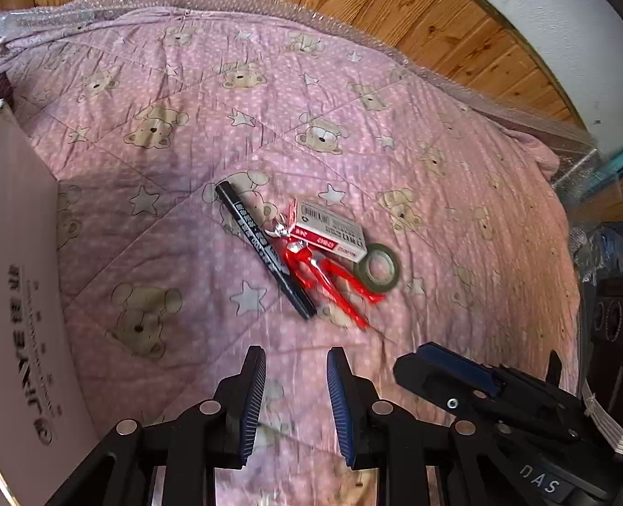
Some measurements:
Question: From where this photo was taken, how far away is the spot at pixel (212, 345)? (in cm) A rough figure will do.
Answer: Close to 20 cm.

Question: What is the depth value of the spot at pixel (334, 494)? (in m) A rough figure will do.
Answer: Roughly 0.19 m.

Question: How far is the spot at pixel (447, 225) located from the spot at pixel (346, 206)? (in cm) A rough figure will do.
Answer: That's roughly 15 cm.

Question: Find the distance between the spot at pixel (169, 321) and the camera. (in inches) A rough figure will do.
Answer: Roughly 7 in from the viewpoint.

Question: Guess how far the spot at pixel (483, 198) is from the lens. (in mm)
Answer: Roughly 396 mm from the viewpoint.

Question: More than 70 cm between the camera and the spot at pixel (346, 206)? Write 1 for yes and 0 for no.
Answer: 0

